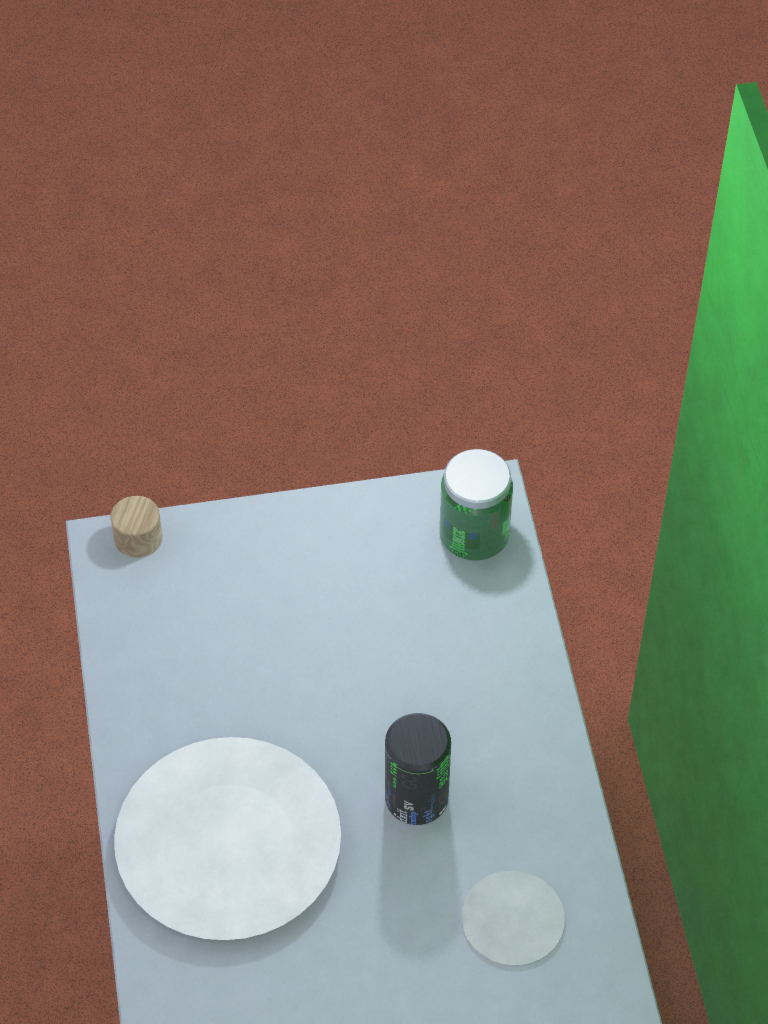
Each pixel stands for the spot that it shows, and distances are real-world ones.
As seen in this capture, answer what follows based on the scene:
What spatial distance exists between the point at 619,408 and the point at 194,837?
1.389 metres

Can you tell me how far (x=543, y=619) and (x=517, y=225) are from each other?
1.368 metres

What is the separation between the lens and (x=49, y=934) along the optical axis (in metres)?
2.996

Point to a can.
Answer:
(417,768)

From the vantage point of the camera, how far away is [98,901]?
3.023m

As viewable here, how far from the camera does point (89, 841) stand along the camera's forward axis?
10.089 feet

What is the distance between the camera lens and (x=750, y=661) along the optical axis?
96.78 inches

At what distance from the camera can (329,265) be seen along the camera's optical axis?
3.680m

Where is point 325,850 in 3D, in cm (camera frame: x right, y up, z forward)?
(-5.9, -34.4, 231.6)

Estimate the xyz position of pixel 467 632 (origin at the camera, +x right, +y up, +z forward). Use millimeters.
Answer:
(91, -131, 2486)

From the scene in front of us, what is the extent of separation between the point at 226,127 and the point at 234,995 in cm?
197.9

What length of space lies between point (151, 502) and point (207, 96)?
1.543 meters

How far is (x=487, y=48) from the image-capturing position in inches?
156.48

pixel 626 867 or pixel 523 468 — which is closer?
pixel 626 867

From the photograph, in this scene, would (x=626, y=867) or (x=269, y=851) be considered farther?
(x=626, y=867)

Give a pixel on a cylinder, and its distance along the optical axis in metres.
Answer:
[136, 526], 2.513 metres

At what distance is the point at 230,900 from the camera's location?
90.32 inches

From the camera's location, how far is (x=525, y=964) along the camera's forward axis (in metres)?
2.255

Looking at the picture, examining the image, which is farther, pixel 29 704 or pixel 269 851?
pixel 29 704
